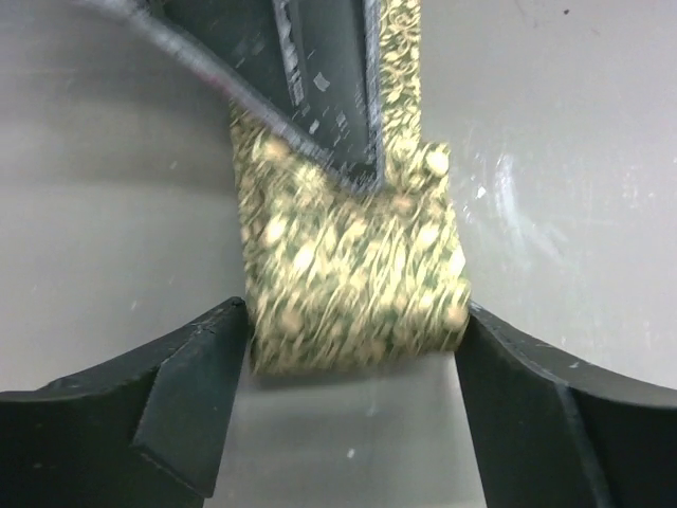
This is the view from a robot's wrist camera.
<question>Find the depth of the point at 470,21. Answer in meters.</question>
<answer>The camera is 0.177 m from the point at 470,21.</answer>
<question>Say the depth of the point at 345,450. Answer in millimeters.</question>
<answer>It's about 148 mm away.</answer>
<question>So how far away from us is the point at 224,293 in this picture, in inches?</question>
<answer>Estimated at 6.0 in.</answer>
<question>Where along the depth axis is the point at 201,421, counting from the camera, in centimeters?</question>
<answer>About 10.6 cm.</answer>
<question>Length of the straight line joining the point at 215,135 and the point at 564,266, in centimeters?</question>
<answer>Around 14.8 cm.</answer>
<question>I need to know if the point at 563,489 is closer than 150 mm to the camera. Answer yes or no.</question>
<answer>yes</answer>
